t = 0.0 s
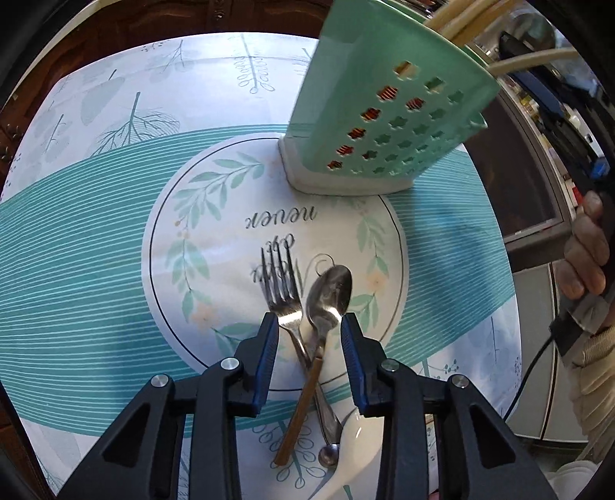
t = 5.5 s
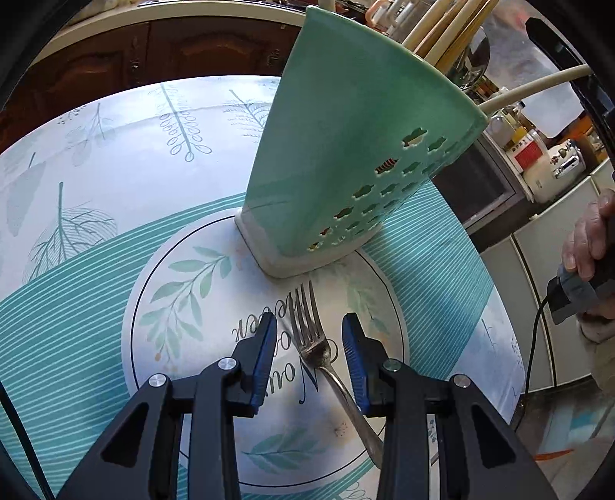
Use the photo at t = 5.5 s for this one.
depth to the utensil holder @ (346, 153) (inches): 3
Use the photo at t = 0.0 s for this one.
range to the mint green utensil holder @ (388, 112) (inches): 4
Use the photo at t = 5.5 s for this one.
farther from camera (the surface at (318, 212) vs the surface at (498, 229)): surface at (498, 229)
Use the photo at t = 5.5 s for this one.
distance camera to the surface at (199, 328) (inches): 5
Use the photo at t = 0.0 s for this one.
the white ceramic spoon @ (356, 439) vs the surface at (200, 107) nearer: white ceramic spoon @ (356, 439)
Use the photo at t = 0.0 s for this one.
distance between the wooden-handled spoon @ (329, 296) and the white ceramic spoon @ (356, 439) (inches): 5
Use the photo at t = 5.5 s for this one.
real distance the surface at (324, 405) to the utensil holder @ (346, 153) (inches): 6
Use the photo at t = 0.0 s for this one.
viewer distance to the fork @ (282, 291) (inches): 6
